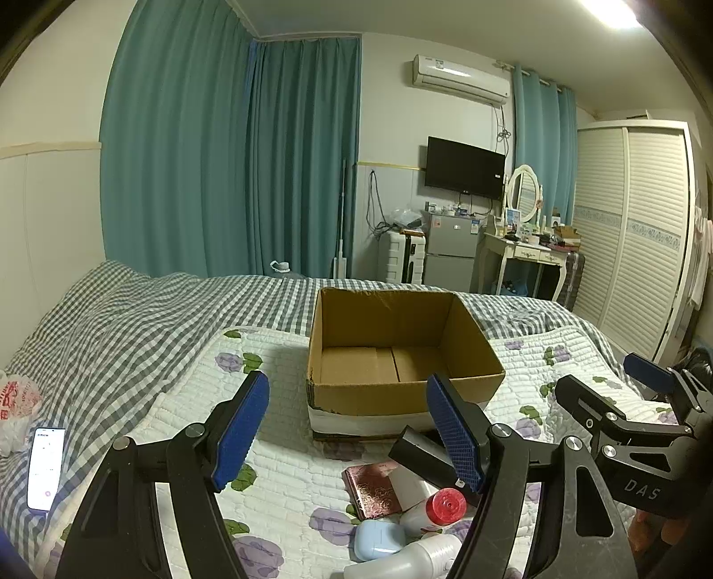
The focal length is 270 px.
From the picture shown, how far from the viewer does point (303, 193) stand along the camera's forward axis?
7.093 feet

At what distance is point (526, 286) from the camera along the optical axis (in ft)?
6.841

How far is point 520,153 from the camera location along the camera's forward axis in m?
1.807

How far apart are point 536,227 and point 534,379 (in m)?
2.248

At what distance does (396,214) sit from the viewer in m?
1.934

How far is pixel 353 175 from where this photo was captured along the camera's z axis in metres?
2.068

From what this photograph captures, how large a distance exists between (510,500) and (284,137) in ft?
8.089

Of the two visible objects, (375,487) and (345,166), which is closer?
(375,487)

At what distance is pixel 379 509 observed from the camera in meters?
0.227

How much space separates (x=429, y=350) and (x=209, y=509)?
17.52 inches

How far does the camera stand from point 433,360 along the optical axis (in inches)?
17.06

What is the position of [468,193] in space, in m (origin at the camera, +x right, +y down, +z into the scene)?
(1.042, -0.946, 2.031)

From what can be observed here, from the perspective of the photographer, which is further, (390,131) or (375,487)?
(390,131)

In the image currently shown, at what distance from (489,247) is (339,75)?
6.365 ft

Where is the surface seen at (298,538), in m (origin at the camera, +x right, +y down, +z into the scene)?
(-0.042, 0.208, 0.176)

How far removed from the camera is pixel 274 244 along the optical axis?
2.309m

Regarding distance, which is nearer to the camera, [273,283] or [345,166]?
[273,283]

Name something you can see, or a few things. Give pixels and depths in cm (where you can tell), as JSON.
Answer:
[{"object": "pale blue case", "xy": [378, 539], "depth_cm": 18.1}, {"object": "black cylinder", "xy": [417, 450], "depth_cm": 23.3}, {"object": "white bottle", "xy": [409, 560]}, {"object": "plastic bag", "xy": [16, 400]}, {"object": "red-capped bottle", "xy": [439, 507], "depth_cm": 17.3}, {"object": "reddish patterned case", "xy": [375, 487], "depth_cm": 24.9}]
